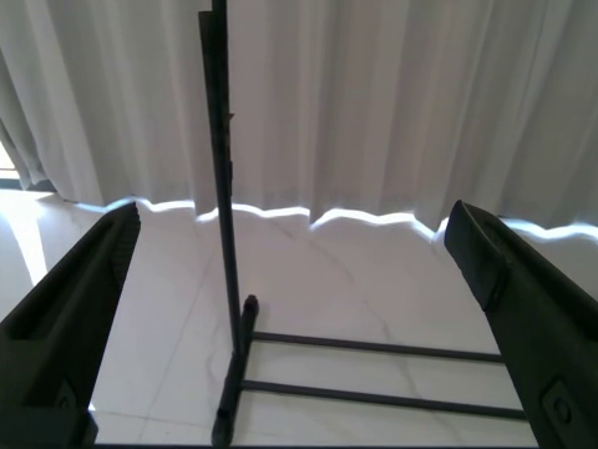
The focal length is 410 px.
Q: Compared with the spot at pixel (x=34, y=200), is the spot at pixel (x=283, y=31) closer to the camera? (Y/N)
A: Y.
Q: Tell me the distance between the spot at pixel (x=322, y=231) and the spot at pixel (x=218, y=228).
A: 0.37 meters.
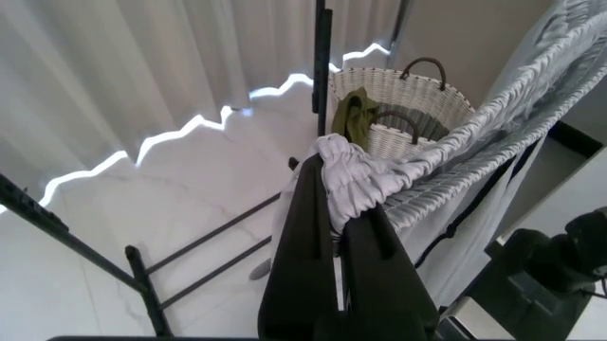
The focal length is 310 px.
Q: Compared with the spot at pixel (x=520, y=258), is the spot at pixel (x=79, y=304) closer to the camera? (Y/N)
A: N.
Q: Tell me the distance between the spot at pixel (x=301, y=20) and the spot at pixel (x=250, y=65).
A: 0.34 meters.
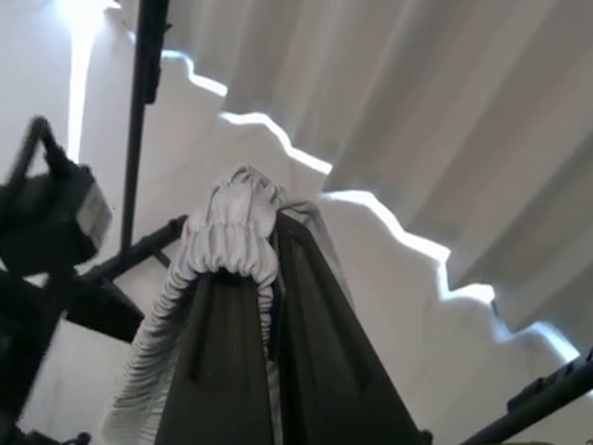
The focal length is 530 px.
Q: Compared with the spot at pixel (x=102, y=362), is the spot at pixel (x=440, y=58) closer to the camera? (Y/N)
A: N.
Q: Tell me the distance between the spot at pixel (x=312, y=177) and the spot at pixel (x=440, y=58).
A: 0.49 meters.
